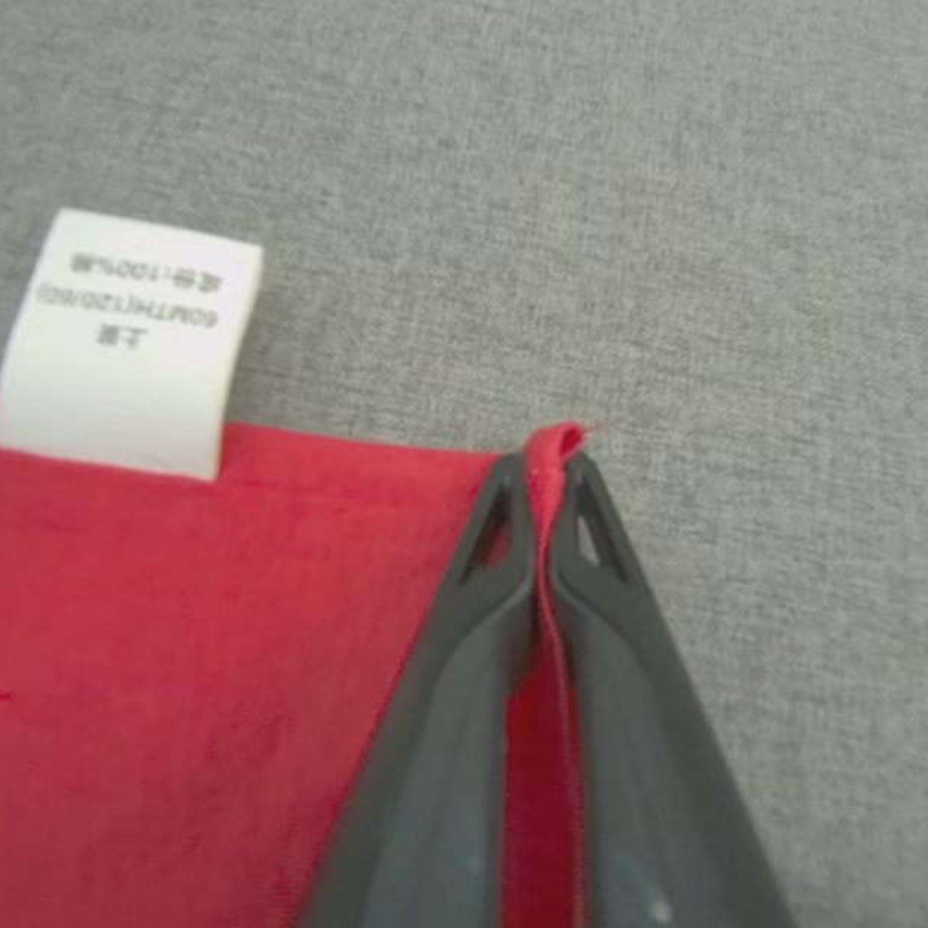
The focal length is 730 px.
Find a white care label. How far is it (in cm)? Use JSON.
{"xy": [141, 289], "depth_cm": 9.0}
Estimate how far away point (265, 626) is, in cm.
9.1
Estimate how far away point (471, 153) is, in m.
0.127
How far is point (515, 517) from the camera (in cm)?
8.9
